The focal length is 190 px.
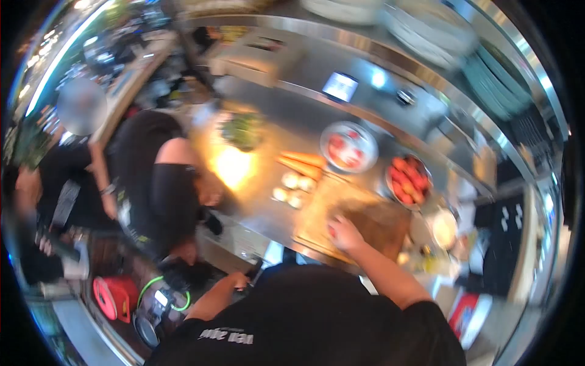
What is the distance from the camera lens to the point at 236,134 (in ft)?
2.471

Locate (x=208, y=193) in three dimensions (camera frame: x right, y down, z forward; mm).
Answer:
(-335, 46, 734)

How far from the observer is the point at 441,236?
1.768 ft

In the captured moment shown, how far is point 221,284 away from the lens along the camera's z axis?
0.589 m

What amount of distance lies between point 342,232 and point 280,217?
0.917ft

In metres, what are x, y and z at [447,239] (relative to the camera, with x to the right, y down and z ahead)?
(0.629, 0.225, 0.516)

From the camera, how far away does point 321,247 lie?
2.158ft

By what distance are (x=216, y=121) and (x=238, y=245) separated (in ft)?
3.324

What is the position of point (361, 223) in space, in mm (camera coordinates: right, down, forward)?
(291, 164, 697)

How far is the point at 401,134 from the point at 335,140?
11.40 inches

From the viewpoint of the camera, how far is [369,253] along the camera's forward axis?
0.505 m

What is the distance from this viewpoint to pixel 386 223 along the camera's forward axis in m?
0.673

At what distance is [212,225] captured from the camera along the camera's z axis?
142.3 centimetres

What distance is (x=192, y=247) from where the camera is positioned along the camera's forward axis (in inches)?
25.83

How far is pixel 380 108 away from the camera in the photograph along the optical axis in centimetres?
67.8

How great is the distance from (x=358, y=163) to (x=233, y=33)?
820mm
